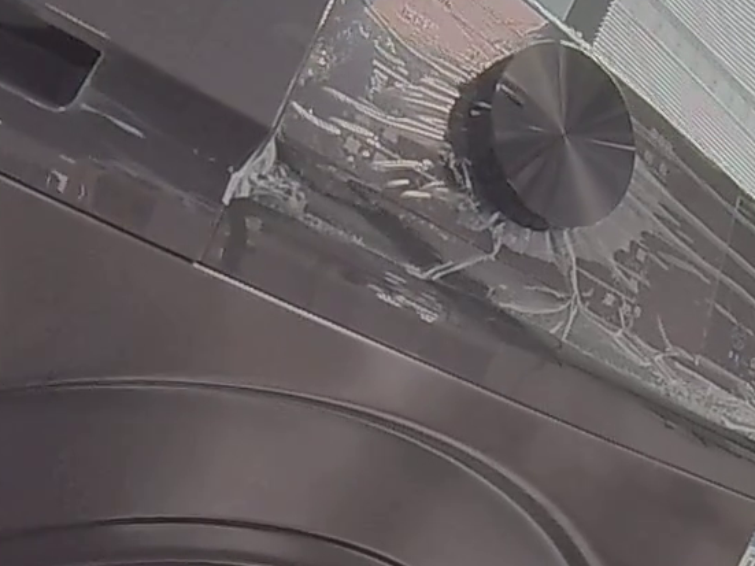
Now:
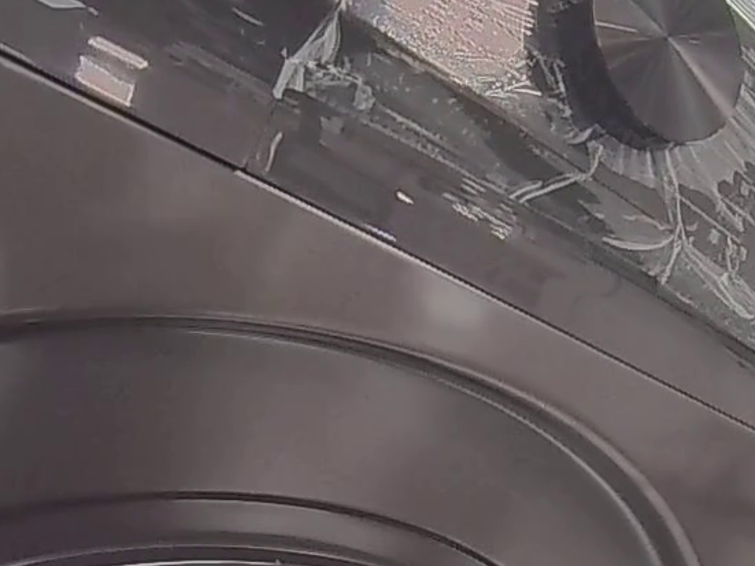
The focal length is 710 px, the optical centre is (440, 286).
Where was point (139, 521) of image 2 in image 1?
[116, 541]
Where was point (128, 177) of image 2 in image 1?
[97, 268]
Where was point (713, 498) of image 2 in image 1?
[617, 518]
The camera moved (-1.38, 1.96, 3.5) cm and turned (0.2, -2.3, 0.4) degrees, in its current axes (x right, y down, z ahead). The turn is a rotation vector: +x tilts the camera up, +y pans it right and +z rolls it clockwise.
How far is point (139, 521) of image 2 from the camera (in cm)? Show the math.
In image 1: (116, 541)
Lens distortion: too large to triangulate
Estimated depth ~ 16.4 cm
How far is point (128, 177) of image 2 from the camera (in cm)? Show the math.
In image 1: (97, 268)
Lens distortion: too large to triangulate
Estimated depth ~ 13.9 cm
